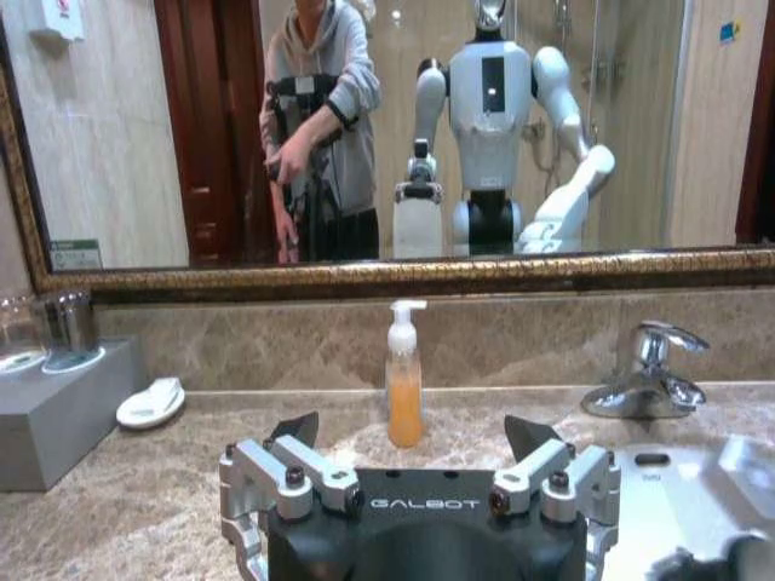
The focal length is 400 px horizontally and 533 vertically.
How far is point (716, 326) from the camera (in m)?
0.569
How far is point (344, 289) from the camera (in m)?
0.581
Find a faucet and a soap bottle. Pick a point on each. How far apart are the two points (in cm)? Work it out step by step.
Faucet: pixel (644, 390), depth ≈ 50.7 cm
Soap bottle: pixel (402, 368), depth ≈ 49.3 cm
Gap across the image ≈ 31.3 cm
Depth gap = 50.7 - 49.3 = 1.4 cm
Straight-line distance = sqrt(gap across the image^2 + depth gap^2) = sqrt(31.3^2 + 1.4^2) = 31.3 cm
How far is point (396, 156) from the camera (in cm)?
262.5
